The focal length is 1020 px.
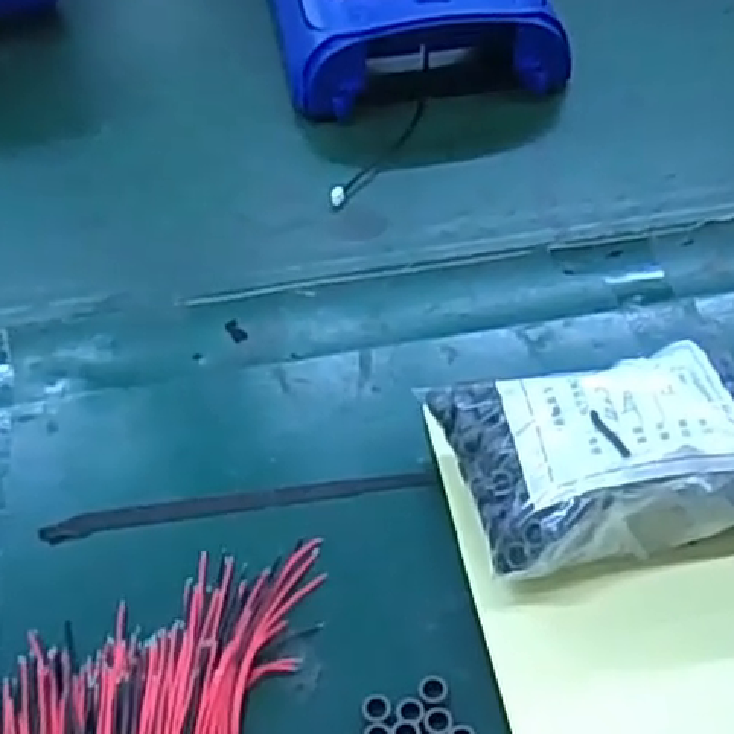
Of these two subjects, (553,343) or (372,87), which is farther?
(372,87)

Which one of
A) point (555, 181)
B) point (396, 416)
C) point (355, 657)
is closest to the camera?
point (355, 657)

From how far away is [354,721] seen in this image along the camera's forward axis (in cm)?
35.8

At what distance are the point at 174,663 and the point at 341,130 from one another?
1.121 ft

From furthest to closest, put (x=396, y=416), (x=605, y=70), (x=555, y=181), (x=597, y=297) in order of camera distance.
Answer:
1. (x=605, y=70)
2. (x=555, y=181)
3. (x=597, y=297)
4. (x=396, y=416)

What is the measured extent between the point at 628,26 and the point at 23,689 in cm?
57.6

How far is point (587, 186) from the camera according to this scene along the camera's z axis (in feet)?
1.857

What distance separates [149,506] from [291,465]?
61mm

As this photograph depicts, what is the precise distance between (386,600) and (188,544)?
3.31 inches

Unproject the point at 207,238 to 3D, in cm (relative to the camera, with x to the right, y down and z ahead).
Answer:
(-8.4, -6.8, 53.9)

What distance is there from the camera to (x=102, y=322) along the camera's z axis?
1.643 feet

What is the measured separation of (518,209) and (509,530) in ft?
0.765

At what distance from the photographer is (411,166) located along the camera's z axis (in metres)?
0.581

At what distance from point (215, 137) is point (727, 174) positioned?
0.294m

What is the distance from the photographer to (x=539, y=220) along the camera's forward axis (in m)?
0.545

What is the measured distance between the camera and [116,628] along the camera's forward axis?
38.8cm

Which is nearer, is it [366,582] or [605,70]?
[366,582]

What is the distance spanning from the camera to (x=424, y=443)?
0.443 metres

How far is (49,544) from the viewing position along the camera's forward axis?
41.8cm

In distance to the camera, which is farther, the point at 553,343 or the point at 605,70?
the point at 605,70

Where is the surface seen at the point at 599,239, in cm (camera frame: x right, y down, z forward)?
(12.1, -6.6, 52.5)

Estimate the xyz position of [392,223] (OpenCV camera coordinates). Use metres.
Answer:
(0.014, -0.078, 0.550)

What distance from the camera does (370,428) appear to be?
45.0 centimetres
